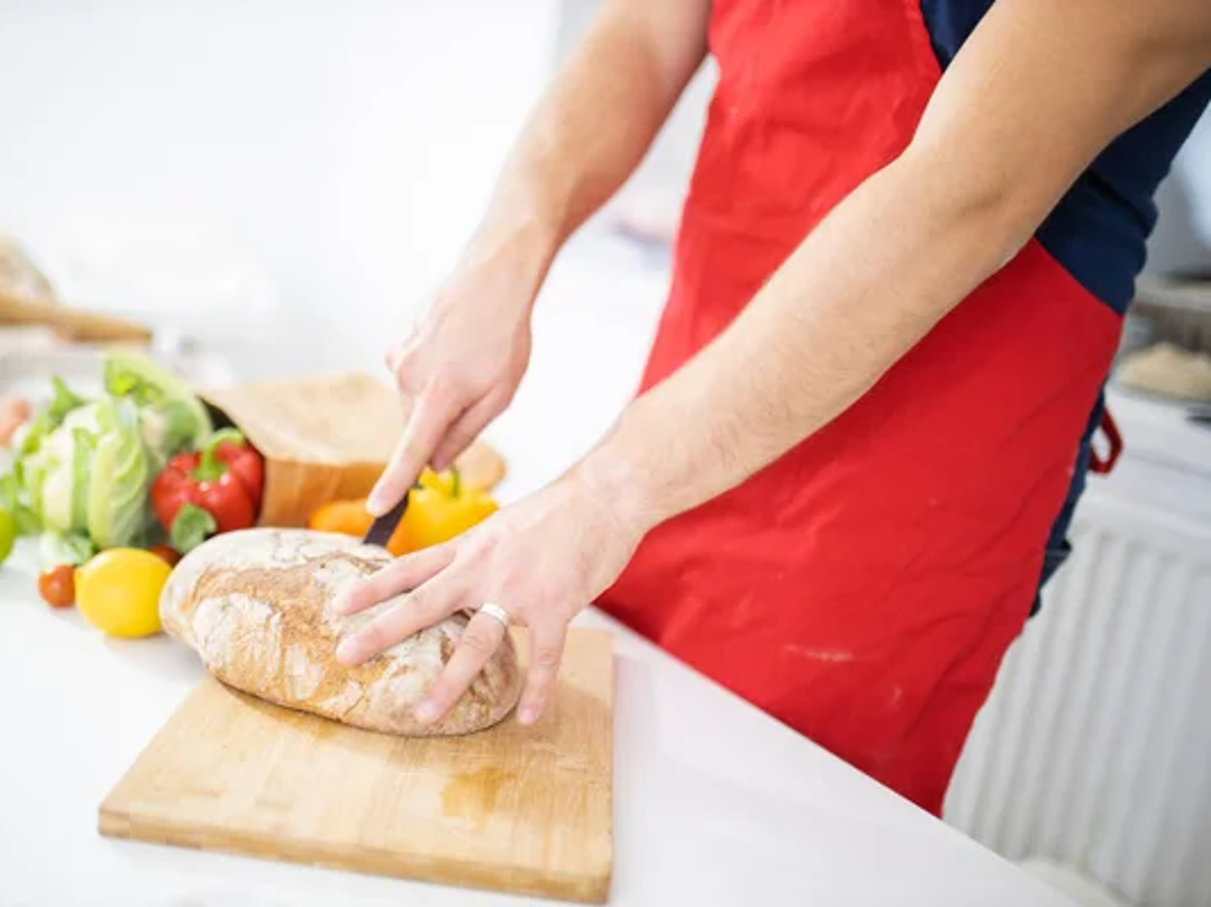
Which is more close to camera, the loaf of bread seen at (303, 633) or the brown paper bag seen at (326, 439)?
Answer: The loaf of bread
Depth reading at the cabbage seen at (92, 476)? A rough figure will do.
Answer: ~1.4 metres
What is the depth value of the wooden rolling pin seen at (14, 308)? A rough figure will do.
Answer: ~2.0 metres
